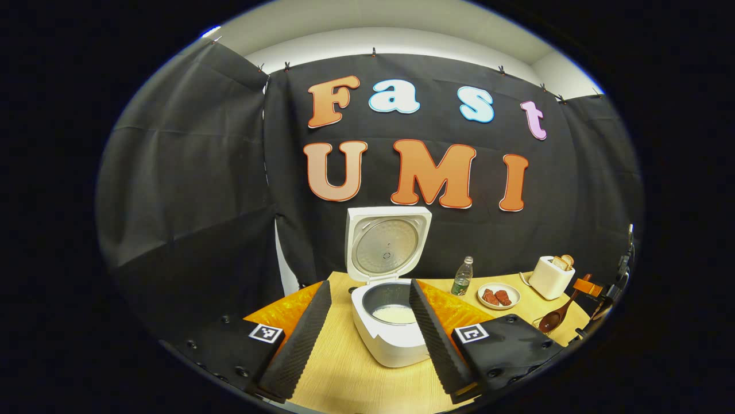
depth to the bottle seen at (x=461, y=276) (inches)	21.6
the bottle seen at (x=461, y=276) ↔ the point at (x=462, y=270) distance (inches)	1.1
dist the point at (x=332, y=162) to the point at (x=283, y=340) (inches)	32.9
